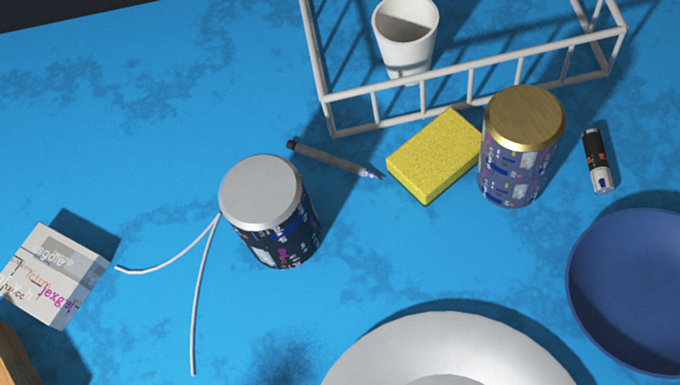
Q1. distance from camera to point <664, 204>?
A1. 60.3 centimeters.

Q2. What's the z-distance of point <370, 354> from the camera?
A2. 56.5 centimeters.

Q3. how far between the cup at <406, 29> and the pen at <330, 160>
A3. 16.6 centimeters.

